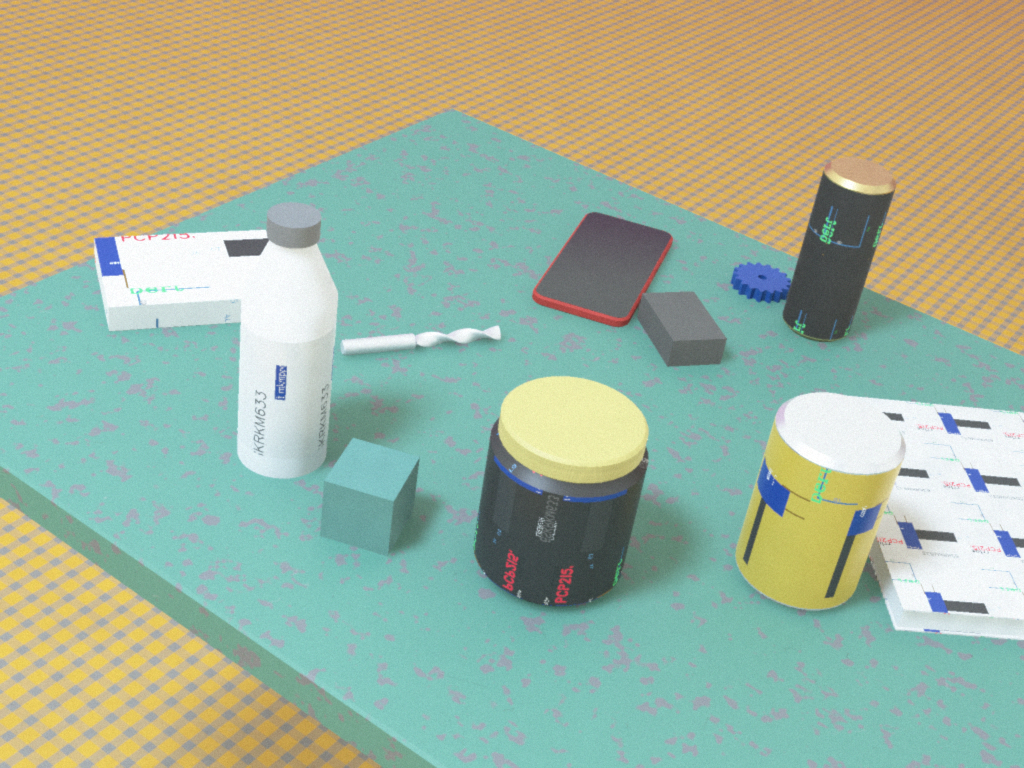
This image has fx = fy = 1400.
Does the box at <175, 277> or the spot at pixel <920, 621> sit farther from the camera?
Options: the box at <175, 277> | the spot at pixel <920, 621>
the box at <175, 277>
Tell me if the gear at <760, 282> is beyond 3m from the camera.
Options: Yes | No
No
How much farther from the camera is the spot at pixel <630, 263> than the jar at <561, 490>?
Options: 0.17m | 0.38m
0.38m
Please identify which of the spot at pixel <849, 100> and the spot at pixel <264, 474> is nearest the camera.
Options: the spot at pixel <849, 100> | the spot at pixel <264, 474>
the spot at pixel <264, 474>
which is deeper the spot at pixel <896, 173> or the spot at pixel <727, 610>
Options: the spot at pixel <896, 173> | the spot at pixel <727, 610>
the spot at pixel <896, 173>
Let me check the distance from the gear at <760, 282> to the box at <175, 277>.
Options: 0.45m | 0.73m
0.45m
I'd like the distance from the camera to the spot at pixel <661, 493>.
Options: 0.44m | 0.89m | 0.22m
0.89m
